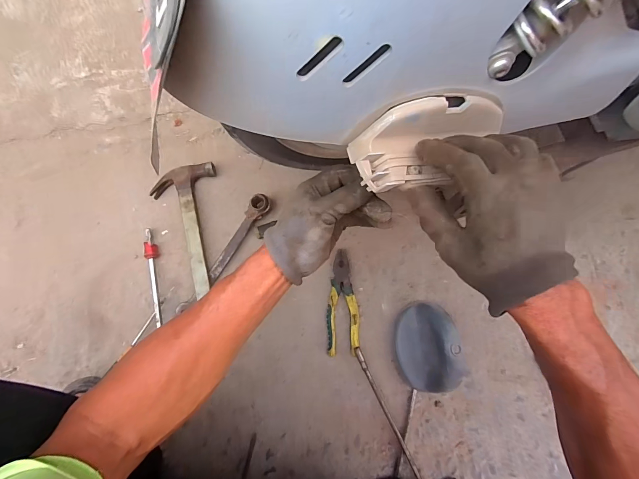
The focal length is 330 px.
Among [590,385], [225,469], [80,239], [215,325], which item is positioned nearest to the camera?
[590,385]

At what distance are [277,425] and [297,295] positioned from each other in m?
0.23

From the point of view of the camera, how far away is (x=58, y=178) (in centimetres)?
67.1

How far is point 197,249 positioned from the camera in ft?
2.00

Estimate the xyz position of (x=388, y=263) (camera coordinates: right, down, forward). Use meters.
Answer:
(0.132, 0.045, 0.630)

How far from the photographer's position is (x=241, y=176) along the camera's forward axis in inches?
26.32

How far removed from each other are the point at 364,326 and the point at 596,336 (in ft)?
1.30

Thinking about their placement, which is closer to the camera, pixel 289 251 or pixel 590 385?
pixel 590 385

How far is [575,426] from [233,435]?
51.1 cm

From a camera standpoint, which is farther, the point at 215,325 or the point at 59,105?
the point at 59,105

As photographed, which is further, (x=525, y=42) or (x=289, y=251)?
(x=289, y=251)

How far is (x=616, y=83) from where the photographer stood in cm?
32.4

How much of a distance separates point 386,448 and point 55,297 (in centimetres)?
66.9

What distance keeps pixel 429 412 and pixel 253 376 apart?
32.1cm

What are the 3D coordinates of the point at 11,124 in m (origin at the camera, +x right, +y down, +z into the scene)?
(-0.623, -0.232, 0.666)

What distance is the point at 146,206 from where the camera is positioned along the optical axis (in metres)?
0.66

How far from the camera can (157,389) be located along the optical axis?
297 mm

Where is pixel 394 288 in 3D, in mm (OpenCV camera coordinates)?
(141, 93, 623)

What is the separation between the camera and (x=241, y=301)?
33.5 cm

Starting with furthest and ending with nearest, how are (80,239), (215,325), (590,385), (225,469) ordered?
(80,239)
(225,469)
(215,325)
(590,385)

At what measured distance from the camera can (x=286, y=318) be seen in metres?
0.62

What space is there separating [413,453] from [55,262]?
754 millimetres

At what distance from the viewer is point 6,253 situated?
2.099 ft
